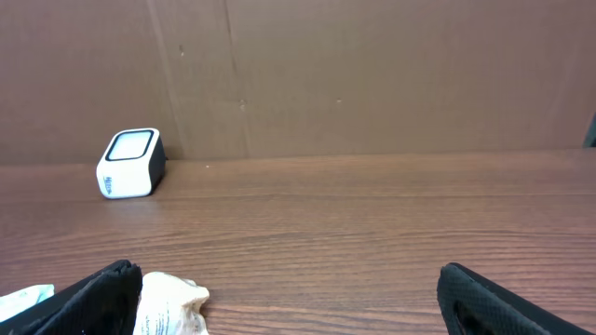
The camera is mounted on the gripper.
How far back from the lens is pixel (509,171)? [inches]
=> Depth: 20.0in.
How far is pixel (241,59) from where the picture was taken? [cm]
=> Roughly 56.4cm from the viewpoint.
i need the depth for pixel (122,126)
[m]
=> Maybe 0.648m.
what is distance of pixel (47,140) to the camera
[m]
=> The depth is 0.684m.
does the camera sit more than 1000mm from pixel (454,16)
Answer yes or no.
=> No
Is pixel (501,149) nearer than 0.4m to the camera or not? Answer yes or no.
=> No
